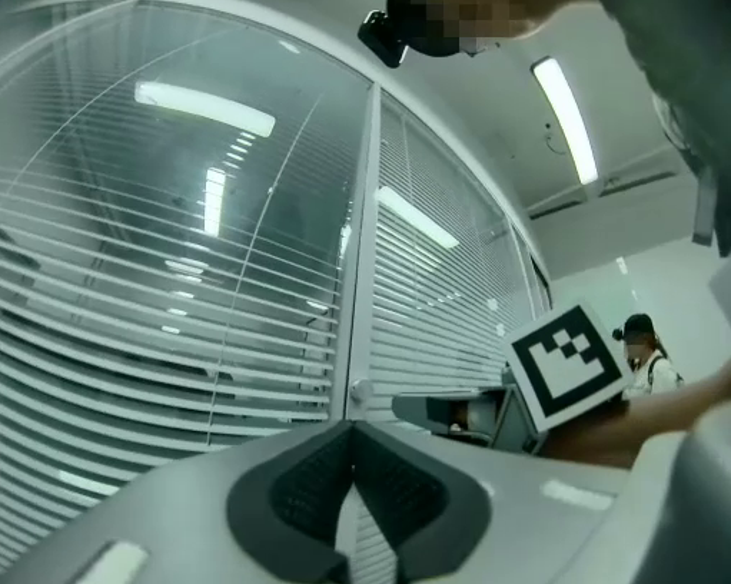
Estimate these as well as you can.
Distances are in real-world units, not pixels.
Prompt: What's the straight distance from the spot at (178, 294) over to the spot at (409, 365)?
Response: 14.6 inches.

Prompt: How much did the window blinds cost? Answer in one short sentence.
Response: The photo can't show what the blinds cost.

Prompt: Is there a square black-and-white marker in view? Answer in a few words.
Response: Yes, on the right side.

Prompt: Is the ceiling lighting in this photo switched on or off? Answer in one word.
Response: On

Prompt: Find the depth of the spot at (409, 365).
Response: 14.8 inches.

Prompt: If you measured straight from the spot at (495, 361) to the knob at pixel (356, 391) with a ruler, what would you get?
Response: 21.9 inches.

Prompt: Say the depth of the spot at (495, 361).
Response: 24.2 inches.

